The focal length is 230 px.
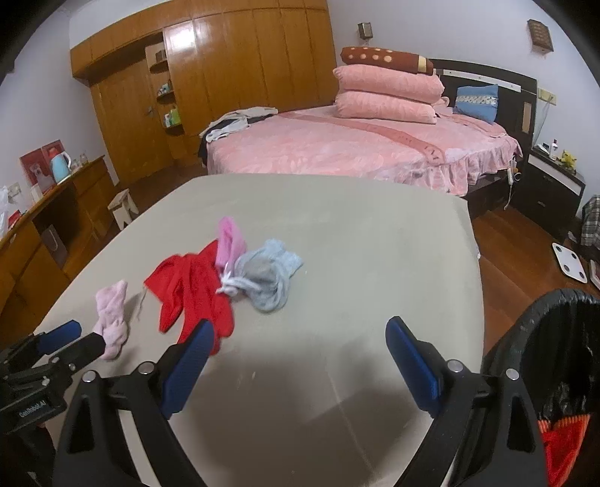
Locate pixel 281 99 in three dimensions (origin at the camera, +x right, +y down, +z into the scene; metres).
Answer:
(-0.262, -2.152, 2.643)

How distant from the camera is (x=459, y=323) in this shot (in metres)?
0.151

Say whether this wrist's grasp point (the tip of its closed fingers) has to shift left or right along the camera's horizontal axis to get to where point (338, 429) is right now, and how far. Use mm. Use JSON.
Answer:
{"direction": "right", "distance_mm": 22}

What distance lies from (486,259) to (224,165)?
1.174m

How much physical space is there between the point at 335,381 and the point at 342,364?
0.047ft

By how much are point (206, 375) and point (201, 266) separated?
0.330 ft

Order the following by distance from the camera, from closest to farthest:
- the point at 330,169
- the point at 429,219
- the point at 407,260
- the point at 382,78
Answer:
the point at 407,260, the point at 429,219, the point at 330,169, the point at 382,78

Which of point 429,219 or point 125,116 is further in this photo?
point 125,116

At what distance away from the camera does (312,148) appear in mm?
682

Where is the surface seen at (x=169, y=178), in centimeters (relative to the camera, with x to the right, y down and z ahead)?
(-164.2, -96.5, 243.6)

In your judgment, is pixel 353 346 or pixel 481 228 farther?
pixel 481 228

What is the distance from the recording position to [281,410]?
0.414 feet

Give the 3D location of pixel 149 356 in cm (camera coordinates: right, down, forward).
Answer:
(-13.6, 9.1, 16.1)

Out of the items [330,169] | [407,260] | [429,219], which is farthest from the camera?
[330,169]

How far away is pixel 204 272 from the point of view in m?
0.200

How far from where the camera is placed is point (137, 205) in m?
1.970

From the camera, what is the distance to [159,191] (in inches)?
83.29

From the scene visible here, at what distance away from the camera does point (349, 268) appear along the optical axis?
0.218 meters

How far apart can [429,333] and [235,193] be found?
14.17 inches

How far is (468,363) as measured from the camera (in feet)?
0.403

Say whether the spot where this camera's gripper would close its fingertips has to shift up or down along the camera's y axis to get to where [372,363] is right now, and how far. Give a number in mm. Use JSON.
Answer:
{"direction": "down", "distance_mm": 39}

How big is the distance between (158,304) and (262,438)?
173 millimetres

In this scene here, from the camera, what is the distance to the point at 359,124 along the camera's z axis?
94.8 cm

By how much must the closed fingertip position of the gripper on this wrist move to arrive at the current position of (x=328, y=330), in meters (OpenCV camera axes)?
(0.021, 0.021, 0.041)

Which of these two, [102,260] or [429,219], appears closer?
[429,219]

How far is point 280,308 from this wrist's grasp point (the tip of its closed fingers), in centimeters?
6.5

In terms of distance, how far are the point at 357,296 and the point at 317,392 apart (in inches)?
3.48
